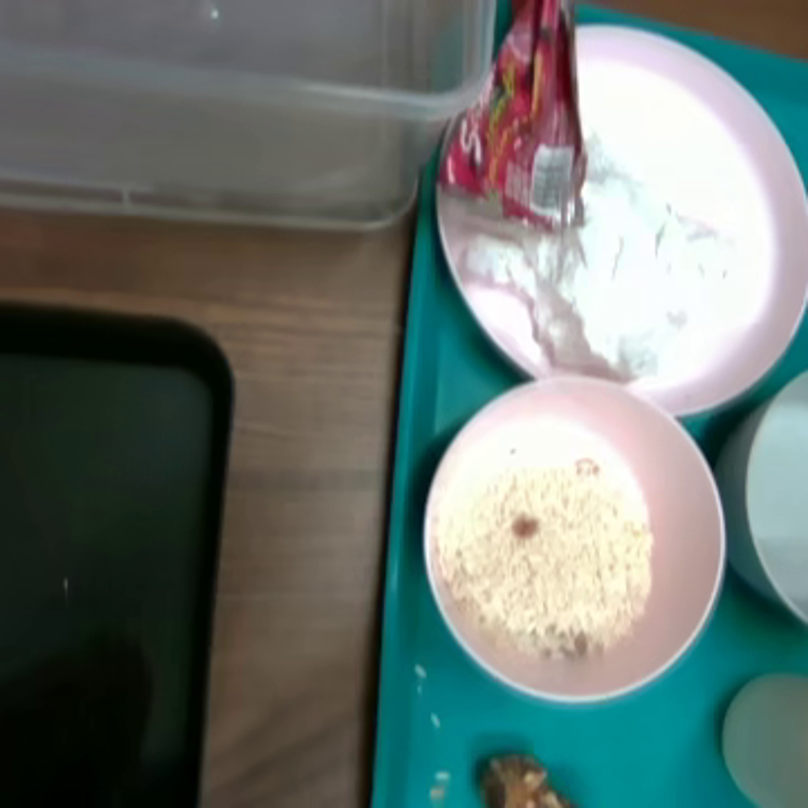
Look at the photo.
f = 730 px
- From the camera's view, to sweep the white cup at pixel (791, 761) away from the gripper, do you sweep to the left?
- No
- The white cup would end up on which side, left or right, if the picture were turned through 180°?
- Left
